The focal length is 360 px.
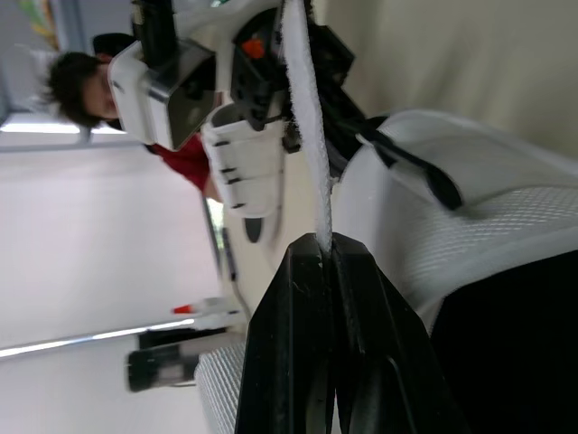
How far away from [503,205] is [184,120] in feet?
0.49

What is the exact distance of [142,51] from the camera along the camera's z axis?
0.511 feet

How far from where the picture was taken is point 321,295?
0.07 m

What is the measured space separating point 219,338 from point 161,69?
56.5 centimetres

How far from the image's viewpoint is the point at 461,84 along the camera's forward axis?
0.473 feet

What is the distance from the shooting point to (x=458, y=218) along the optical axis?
0.282 ft

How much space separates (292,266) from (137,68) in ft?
0.43

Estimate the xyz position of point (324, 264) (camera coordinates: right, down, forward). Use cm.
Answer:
(0.8, 1.0, 7.8)

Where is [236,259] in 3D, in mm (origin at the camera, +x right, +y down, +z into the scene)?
(-103, 80, 691)

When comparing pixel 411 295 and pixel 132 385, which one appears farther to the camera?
pixel 132 385

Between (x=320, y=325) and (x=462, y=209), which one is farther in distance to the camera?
(x=462, y=209)

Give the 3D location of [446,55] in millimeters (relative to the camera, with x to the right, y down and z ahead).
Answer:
(68, -70, 151)

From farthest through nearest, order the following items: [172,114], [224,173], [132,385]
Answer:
[132,385], [224,173], [172,114]

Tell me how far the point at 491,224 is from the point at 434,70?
10.5cm

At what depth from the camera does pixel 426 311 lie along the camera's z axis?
0.264 ft

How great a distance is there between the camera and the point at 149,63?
6.14 inches

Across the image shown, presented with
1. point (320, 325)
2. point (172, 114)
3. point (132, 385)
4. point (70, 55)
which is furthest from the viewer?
point (70, 55)

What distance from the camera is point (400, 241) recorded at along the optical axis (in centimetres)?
9.8

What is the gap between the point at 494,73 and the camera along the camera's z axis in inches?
5.08

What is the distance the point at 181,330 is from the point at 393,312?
70.6 centimetres

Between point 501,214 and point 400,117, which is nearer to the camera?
point 501,214

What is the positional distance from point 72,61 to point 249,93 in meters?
0.98

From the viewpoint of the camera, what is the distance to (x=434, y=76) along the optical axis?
158mm
